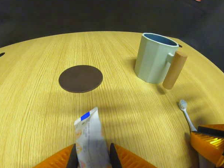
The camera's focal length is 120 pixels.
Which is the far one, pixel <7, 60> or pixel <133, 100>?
Pixel <7, 60>

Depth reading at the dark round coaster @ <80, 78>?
Approximately 23.8 cm

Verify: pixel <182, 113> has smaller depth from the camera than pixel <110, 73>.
Yes

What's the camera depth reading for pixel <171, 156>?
Approximately 13.3 cm

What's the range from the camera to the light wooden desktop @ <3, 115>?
Approximately 14.5 cm

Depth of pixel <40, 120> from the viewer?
Approximately 15.5 cm

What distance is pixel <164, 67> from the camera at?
Approximately 22.1 cm

